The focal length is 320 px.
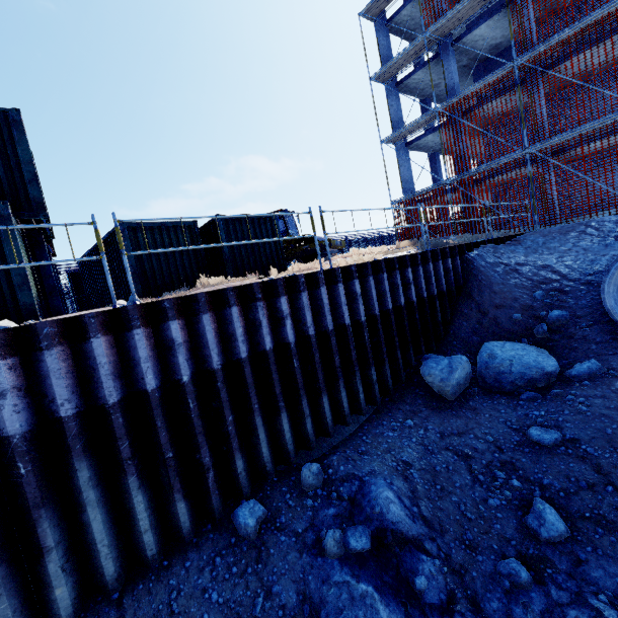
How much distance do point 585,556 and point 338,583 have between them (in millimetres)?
3167

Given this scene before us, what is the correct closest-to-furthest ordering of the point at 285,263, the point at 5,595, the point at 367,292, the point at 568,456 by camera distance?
the point at 5,595 < the point at 568,456 < the point at 367,292 < the point at 285,263

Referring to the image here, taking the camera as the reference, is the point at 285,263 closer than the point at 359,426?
No

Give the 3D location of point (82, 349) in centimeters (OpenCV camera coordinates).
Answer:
(-300, 53, 427)

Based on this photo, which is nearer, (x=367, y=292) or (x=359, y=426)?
(x=359, y=426)

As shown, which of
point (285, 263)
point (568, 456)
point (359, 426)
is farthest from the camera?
point (285, 263)

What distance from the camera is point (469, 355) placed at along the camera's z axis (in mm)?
8364

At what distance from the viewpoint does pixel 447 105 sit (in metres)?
18.2

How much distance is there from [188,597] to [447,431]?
500 cm

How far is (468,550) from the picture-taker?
458 cm

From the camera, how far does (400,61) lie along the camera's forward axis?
20.0 metres

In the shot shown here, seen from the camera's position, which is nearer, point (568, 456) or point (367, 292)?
point (568, 456)

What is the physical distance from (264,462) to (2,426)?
3646 mm

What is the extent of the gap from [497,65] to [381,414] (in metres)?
24.7

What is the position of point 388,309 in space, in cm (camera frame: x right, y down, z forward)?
(193, 2, 790)

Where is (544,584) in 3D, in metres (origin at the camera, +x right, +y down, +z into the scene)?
(2.93, 3.42, 4.05)

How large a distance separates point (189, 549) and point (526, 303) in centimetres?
951

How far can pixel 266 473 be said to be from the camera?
570 centimetres

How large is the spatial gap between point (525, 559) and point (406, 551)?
60.2 inches

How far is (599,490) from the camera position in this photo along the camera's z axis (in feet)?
15.3

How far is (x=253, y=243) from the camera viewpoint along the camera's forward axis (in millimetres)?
11793

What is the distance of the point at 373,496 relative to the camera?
5071mm

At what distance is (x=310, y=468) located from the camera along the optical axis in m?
5.48
